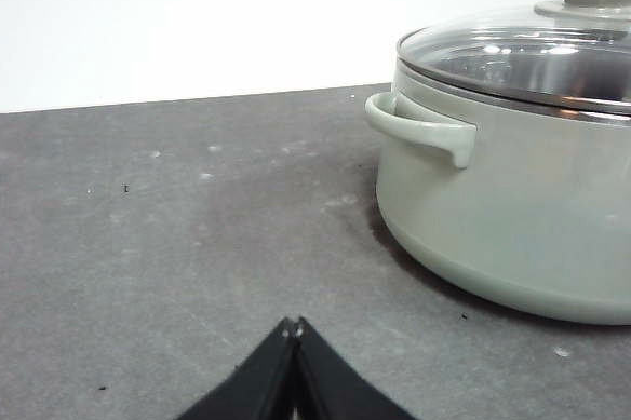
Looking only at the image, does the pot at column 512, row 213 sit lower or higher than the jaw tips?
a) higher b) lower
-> a) higher
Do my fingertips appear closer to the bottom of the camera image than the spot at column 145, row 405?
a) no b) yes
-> a) no
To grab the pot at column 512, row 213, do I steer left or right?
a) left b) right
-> b) right
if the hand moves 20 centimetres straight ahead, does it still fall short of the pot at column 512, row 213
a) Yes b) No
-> b) No
